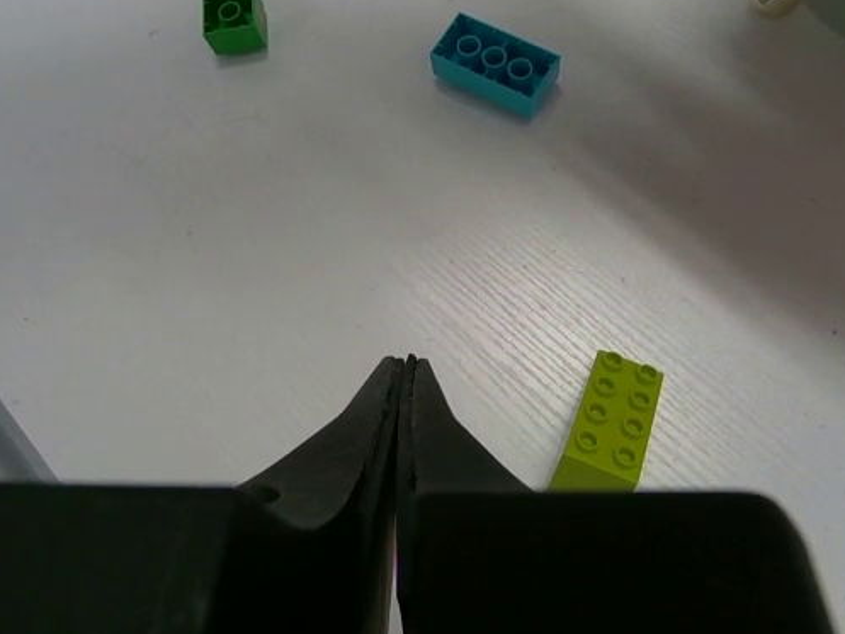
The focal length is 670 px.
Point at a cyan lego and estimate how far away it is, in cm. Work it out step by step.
Position in the image: (476, 56)
Endpoints: (440, 41), (550, 90)
Span in the image = sqrt((550 - 440)^2 + (90 - 41)^2) = 120 px
Physical span: about 6.7 cm
Depth = focal length * physical span / span in the image = 670 * 6.7 / 120 = 37.4 cm
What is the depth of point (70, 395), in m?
0.351
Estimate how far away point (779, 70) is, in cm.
35.9
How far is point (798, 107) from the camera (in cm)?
35.2
